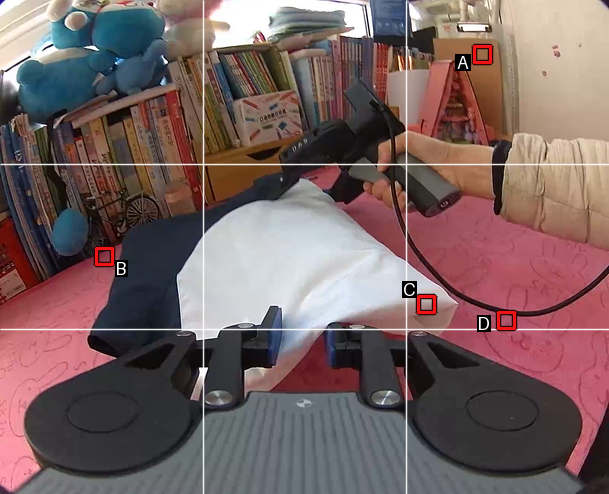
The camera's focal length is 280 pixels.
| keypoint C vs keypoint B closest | Keypoint C. |
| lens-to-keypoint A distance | 472 mm. |
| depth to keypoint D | 187 mm. |
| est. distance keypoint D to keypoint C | 115 mm. |
